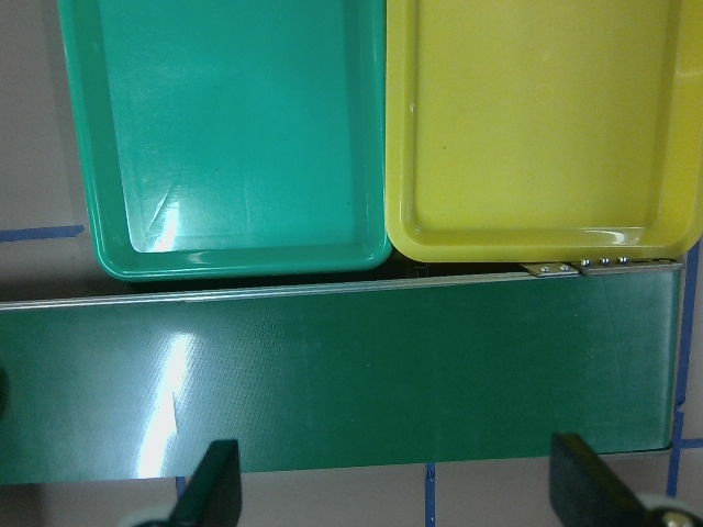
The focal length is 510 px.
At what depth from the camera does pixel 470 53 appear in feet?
1.36

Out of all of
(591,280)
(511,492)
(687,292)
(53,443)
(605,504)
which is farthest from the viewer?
(511,492)

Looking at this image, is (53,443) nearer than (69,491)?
Yes

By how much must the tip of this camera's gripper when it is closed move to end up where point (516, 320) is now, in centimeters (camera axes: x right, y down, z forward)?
(11.3, -1.4, 23.1)

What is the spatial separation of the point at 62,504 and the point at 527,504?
0.46m

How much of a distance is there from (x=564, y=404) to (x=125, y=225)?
39.5 centimetres

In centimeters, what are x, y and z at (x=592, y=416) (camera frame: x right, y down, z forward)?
(19.1, 12.3, 40.8)

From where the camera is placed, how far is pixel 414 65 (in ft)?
1.36

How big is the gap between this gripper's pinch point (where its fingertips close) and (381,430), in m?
0.26

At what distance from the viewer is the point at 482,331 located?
0.39 m

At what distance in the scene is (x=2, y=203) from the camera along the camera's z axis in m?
0.44

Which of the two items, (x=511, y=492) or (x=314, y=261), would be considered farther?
(x=511, y=492)

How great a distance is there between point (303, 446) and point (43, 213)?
302mm

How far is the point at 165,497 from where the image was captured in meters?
0.50

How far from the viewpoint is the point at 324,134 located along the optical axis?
0.43 meters

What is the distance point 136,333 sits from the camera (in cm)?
39.5

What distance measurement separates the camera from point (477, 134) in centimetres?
42.8

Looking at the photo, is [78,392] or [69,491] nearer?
[78,392]

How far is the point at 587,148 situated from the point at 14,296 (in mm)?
521

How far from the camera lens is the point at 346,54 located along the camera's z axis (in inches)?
16.36

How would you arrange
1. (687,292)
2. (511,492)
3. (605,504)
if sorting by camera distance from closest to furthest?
(605,504) → (687,292) → (511,492)

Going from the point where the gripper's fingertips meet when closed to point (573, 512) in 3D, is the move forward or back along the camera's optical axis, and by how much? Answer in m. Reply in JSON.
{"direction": "back", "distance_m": 0.031}

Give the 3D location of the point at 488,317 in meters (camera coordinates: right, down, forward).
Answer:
(0.103, 0.041, 0.391)

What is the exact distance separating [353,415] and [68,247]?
11.41 inches

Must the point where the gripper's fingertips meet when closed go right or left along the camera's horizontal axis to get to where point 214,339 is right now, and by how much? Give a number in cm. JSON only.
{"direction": "left", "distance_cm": 12.0}

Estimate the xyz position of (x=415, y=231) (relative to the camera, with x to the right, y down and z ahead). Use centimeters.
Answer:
(5.2, -2.8, 43.2)

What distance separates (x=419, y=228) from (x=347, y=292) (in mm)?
95
